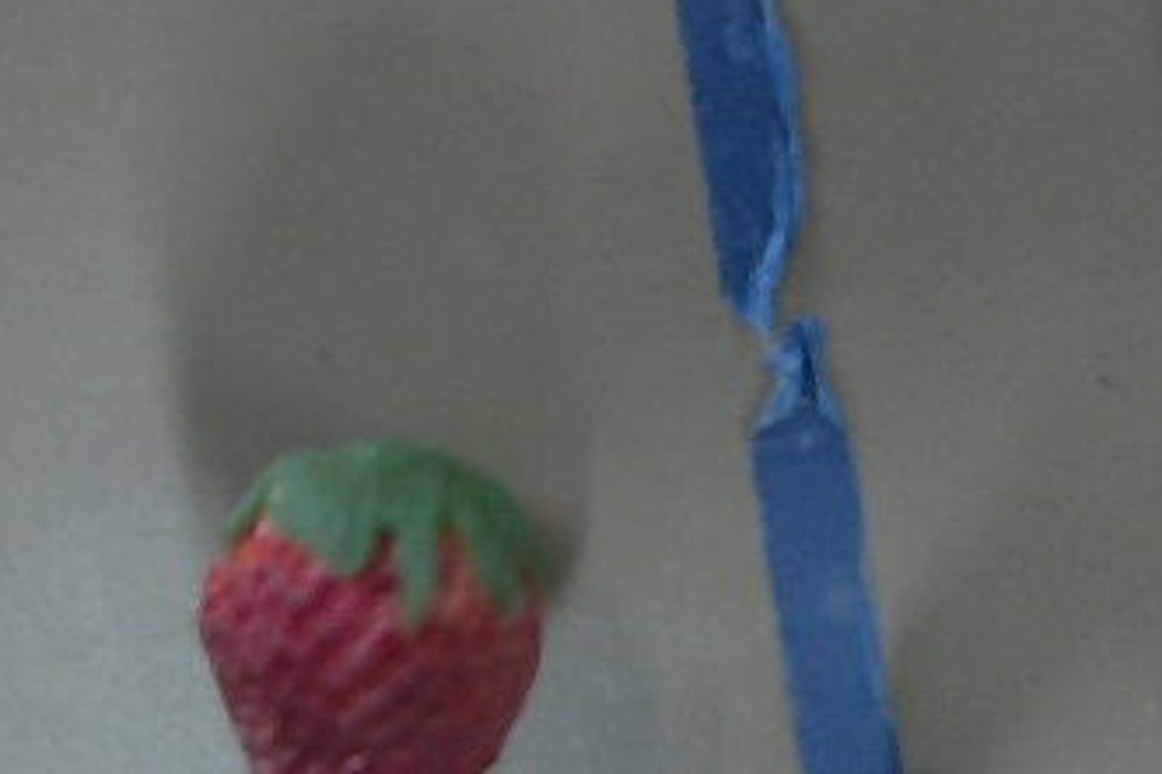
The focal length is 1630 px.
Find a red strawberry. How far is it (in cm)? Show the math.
Position in the image: (369, 604)
Endpoints: (229, 712), (535, 582)
Span in the image = √((535 - 229)² + (712 - 582)²) = 332 px
Actual span ≈ 3.2 cm
Distance from the camera = focal length × actual span / span in the image = 1630 × 3.2 / 332 = 15.7 cm
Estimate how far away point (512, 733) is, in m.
0.166
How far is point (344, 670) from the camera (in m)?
0.150
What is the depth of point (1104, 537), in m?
0.155
